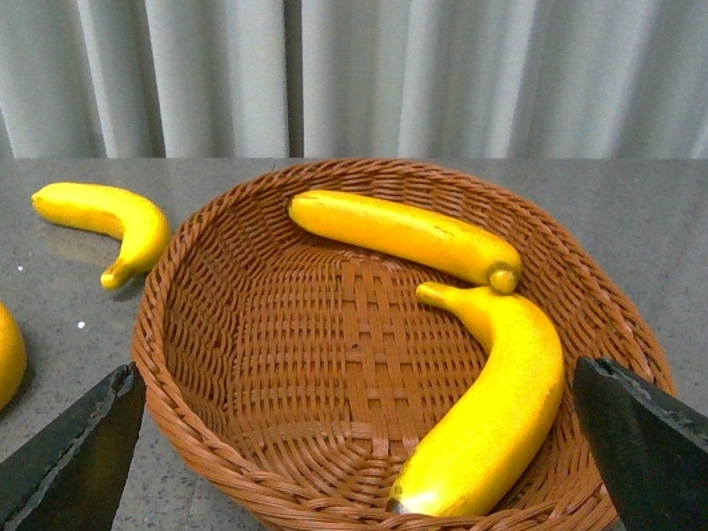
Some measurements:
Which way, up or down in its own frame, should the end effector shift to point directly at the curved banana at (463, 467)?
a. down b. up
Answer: a.
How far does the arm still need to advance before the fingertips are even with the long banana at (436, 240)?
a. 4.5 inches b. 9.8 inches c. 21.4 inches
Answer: b.
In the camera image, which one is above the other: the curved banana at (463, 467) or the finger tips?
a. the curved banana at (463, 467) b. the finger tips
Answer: b.
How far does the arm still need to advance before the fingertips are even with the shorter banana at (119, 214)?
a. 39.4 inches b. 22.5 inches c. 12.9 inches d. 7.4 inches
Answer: c.
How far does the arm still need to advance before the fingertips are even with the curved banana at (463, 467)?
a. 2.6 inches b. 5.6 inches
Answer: a.
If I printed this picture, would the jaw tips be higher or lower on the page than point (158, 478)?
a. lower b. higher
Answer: b.
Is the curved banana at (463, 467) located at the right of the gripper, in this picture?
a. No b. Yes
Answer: b.
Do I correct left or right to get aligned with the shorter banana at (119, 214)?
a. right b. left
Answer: b.
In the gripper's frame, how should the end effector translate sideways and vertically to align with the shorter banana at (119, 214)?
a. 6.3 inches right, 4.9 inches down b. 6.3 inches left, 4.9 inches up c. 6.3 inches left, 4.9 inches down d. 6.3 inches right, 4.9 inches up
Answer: c.
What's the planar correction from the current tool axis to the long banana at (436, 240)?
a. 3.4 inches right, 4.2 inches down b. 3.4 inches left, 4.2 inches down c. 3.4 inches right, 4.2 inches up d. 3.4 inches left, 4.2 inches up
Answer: a.
